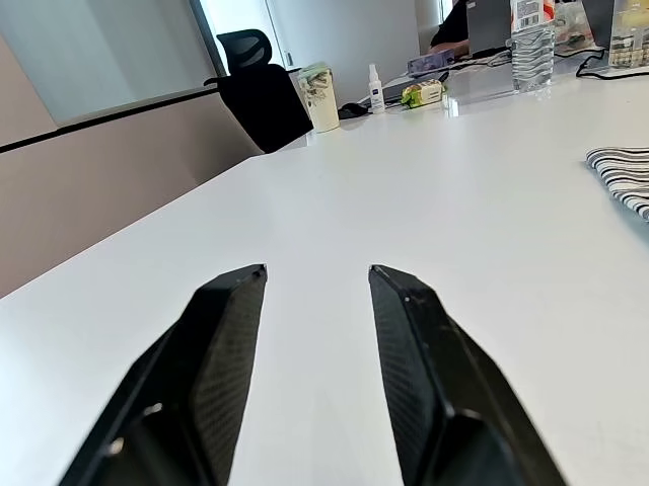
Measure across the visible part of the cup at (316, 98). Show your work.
Actual size: about 7.9 cm
Opposite edges: (304, 101), (334, 94)
Size in the image = sqrt((334 - 304)^2 + (101 - 94)^2) = 31 px
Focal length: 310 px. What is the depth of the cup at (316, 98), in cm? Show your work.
Distance = focal length * actual size / size in the image = 310 * 7.9 / 31 = 79.0 cm
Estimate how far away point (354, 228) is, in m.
0.308
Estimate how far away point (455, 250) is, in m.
0.229
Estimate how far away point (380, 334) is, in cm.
8.7
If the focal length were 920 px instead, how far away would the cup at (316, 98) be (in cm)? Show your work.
Distance = focal length * actual size / size in the image = 920 * 7.9 / 31 = 234.5 cm
